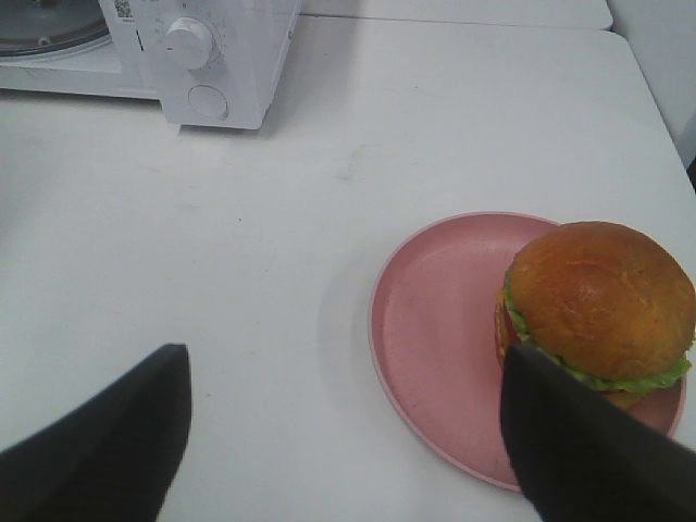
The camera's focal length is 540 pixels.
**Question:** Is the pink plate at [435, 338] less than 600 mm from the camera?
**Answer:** Yes.

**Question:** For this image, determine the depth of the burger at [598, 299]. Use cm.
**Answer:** Its depth is about 28.5 cm.

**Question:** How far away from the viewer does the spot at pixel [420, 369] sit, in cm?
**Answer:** The camera is 37.3 cm from the spot at pixel [420, 369].

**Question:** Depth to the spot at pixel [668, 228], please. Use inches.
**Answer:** It's roughly 18.3 in from the lens.

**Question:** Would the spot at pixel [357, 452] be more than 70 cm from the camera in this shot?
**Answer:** No.

